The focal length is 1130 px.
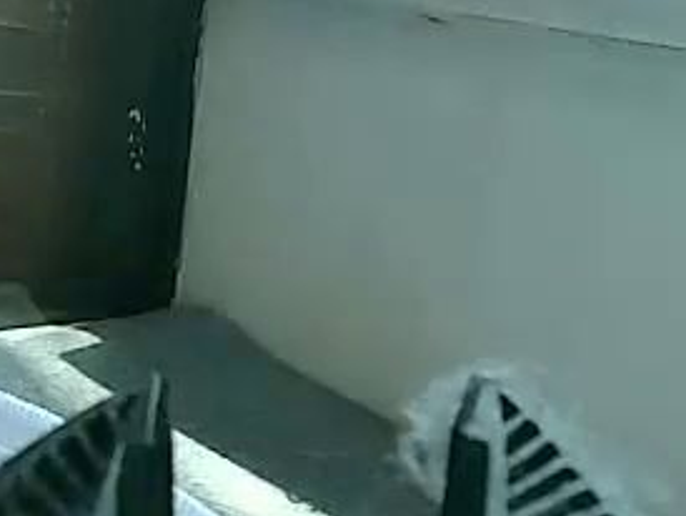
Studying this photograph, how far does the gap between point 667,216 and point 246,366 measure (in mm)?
286

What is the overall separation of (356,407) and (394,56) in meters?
0.207

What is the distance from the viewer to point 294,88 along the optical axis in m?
0.725

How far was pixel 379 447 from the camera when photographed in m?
0.623

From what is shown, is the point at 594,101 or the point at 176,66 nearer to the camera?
the point at 594,101

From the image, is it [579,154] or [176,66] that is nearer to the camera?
[579,154]

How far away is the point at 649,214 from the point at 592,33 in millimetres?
92

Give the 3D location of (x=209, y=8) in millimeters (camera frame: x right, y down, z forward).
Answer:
(-94, -176, 786)

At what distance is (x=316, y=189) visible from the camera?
0.714 meters

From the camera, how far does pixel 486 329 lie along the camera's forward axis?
2.028ft

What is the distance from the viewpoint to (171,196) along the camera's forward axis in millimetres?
816

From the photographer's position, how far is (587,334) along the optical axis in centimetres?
57.3

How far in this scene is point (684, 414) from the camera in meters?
0.537

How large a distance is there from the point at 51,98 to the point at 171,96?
8.9 cm

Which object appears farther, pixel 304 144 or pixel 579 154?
pixel 304 144

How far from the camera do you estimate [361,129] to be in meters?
0.681

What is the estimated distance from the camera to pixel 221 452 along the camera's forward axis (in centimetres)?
59.1

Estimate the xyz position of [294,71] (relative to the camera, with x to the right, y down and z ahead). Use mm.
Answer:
(-31, -121, 724)

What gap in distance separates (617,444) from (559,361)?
4.9cm

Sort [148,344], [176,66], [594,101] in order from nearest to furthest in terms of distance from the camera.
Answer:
[594,101] → [148,344] → [176,66]

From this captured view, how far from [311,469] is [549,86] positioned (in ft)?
0.754

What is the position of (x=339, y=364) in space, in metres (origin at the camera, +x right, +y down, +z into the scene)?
(-0.003, 0.066, 0.707)

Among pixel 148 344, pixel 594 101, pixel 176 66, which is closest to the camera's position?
pixel 594 101
